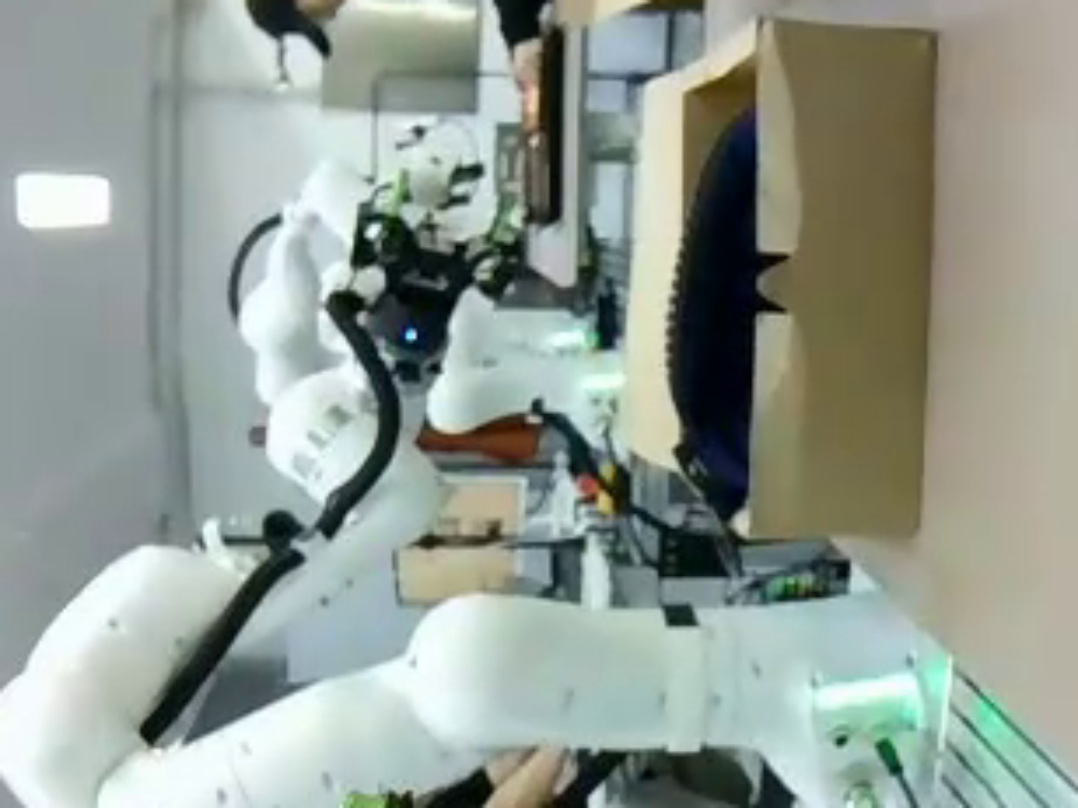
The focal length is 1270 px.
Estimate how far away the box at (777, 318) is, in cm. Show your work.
Real size ~ 23.7 cm
Edges: (769, 537), (790, 24)
Size in the image = sqrt((790 - 769)**2 + (537 - 24)**2) = 513 px
Depth = focal length * real size / size in the image = 1270 * 23.7 / 513 = 58.7 cm
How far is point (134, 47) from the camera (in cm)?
449.4
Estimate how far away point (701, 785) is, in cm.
317.1
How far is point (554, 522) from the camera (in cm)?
323.0
